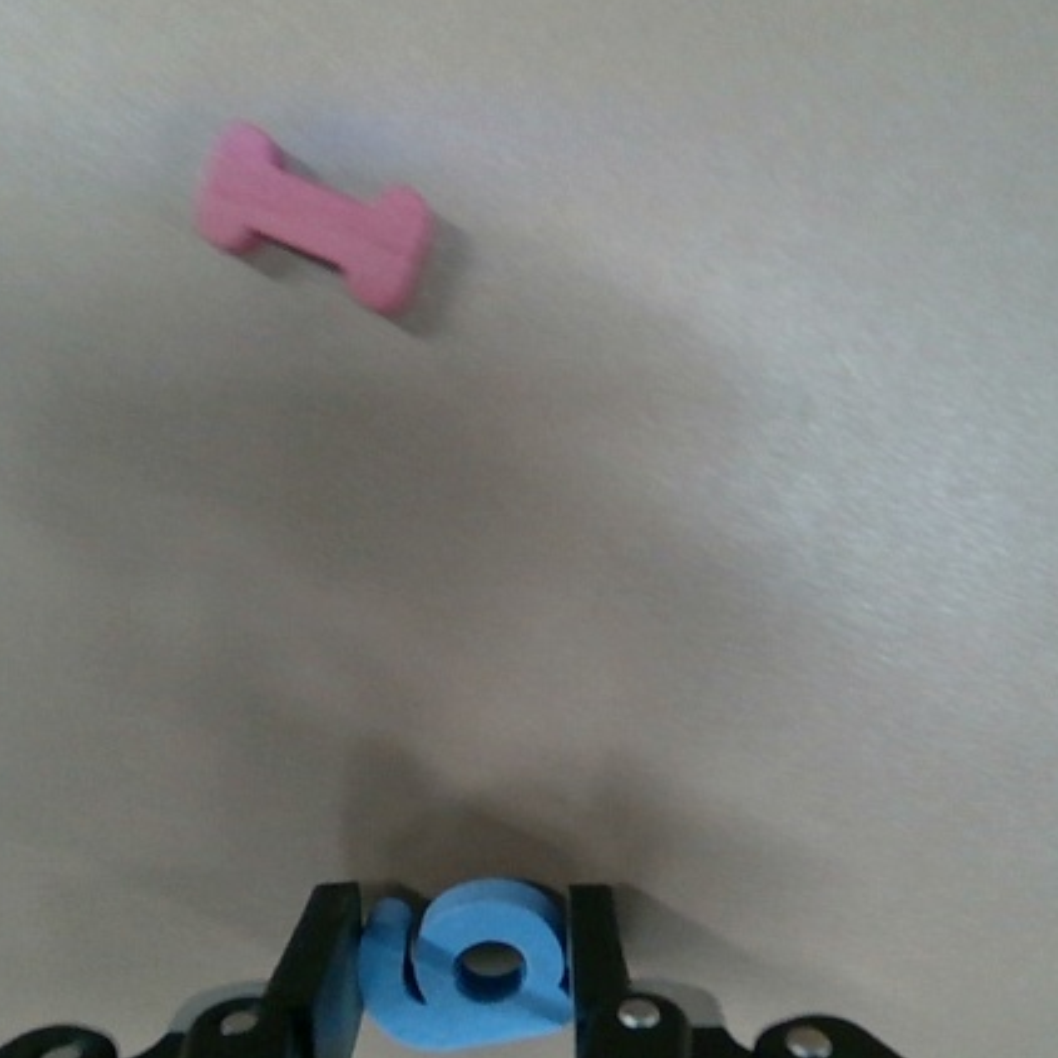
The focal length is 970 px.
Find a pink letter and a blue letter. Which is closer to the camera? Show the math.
Pink letter: at (314, 219), depth ≈ 13.5 cm
Blue letter: at (465, 961), depth ≈ 15.5 cm
Comparison: 13.5 < 15.5
Closer: pink letter
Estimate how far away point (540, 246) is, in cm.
14.1
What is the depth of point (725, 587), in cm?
14.8
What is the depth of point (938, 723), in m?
0.150
